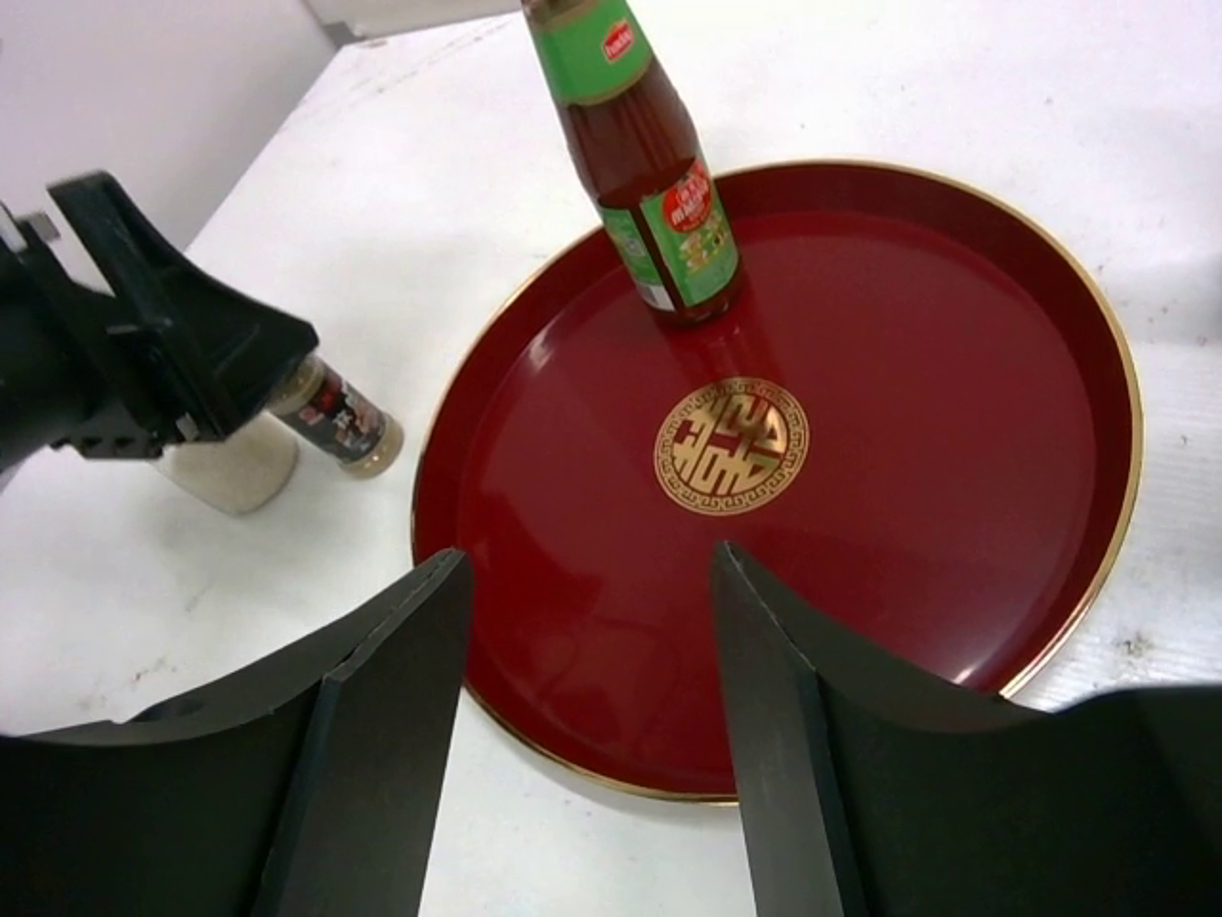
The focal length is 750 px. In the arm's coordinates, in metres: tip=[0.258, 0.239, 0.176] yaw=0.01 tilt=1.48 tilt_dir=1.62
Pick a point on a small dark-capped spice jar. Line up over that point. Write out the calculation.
Small dark-capped spice jar: pixel (316, 402)
Spot straight below the gripper: (772, 745)
Gap right in the picture ≈ -0.193 m
Gap up in the picture ≈ 0.170 m
Picture right, in the arm's axes = (cos(yaw), sin(yaw)) = (cos(0.01), sin(0.01)) = (1.000, 0.010)
Picture up, in the arm's axes = (-sin(yaw), cos(yaw)) = (-0.010, 1.000)
Move = gap right × picture right + gap up × picture up = -0.193 × (1.000, 0.010) + 0.170 × (-0.010, 1.000) = (-0.195, 0.168) m
Goal = tip + move = (0.258, 0.239) + (-0.195, 0.168) = (0.063, 0.407) m
Distance to move = √((-0.195)² + 0.168²) = 0.257 m
Already lined up (within 0.02 m)? 0.257 ≥ 0.02, so no
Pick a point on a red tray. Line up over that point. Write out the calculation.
Red tray: pixel (905, 419)
Spot straight below the gripper: (772, 745)
Gap right in the picture ≈ 0.072 m
Gap up in the picture ≈ 0.120 m
Picture right, in the arm's axes = (cos(yaw), sin(yaw)) = (cos(0.01), sin(0.01)) = (1.000, 0.010)
Picture up, in the arm's axes = (-sin(yaw), cos(yaw)) = (-0.010, 1.000)
Move = gap right × picture right + gap up × picture up = 0.072 × (1.000, 0.010) + 0.120 × (-0.010, 1.000) = (0.071, 0.121) m
Goal = tip + move = (0.258, 0.239) + (0.071, 0.121) = (0.329, 0.360) m
Distance to move = √(0.071² + 0.121²) = 0.140 m
Already lined up (within 0.02 m)? 0.140 ≥ 0.02, so no
